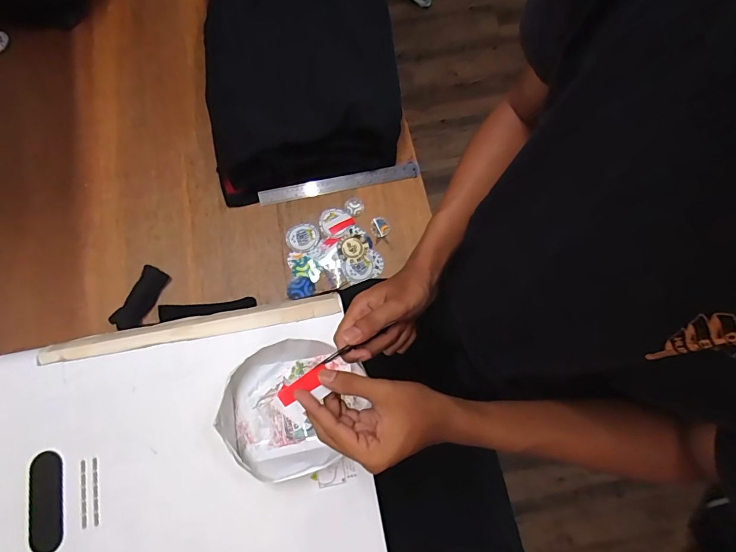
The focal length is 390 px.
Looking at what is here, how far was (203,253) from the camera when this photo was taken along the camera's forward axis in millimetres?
774

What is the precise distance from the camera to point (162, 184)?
797 mm

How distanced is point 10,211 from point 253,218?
0.49 metres

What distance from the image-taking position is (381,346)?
1.363 ft

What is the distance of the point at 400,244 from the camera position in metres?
0.78

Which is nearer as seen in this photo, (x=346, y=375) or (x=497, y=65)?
(x=346, y=375)

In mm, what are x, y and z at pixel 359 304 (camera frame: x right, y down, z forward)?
(-9, 30, 420)

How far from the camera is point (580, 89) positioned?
383 millimetres

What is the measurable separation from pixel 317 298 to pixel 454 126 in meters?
1.45

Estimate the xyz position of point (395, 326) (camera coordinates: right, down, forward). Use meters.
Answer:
(0.030, 0.054, 0.425)

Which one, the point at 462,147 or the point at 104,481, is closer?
the point at 104,481

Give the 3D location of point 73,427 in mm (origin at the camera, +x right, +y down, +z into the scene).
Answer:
(-398, 205, 532)

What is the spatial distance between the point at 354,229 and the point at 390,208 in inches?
3.47

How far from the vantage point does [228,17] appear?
3.147 feet

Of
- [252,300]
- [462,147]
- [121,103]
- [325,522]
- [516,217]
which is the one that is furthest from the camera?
[462,147]

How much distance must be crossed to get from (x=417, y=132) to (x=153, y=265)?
1.32 m

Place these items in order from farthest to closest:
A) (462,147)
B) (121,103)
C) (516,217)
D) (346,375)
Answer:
(462,147), (121,103), (516,217), (346,375)

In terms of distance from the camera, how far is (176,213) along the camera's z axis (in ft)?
2.58

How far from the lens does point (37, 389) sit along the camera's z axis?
0.55 m

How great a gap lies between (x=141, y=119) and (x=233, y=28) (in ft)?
1.11

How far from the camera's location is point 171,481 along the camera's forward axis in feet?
1.73

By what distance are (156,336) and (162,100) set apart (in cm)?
58.2

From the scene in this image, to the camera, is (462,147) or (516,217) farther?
(462,147)
